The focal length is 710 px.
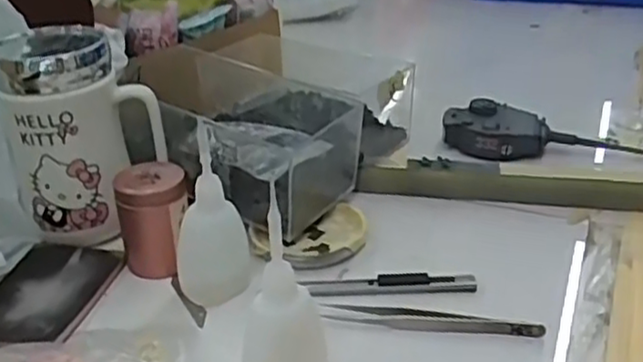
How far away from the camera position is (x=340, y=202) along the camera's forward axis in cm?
53.2

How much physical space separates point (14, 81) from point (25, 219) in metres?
0.099

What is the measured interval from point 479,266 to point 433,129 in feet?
0.963

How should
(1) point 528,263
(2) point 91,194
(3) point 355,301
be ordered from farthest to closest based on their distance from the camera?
(1) point 528,263 > (2) point 91,194 > (3) point 355,301

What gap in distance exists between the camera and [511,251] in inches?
21.13

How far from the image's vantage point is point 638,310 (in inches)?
15.97

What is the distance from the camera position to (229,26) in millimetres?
703

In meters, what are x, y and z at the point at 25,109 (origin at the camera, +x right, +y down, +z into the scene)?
(-0.185, -0.044, 0.447)

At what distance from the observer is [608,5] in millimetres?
1022

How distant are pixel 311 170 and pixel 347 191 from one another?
0.049 metres

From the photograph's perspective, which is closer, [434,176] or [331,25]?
[434,176]

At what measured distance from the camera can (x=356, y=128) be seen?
1.762 feet

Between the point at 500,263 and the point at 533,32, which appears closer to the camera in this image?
the point at 500,263

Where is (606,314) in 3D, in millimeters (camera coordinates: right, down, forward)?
(169, 79, 421)

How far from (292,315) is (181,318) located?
0.375 ft

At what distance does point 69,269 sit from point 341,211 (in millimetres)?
192

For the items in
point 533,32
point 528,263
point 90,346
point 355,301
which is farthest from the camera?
point 533,32

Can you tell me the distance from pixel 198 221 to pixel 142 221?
4.9 cm

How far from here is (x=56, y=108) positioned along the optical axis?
17.59 inches

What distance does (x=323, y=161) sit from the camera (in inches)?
20.92

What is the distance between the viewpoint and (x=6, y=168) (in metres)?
0.484

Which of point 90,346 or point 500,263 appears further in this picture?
point 500,263

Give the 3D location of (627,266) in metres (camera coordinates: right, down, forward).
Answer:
(0.193, 0.054, 0.449)
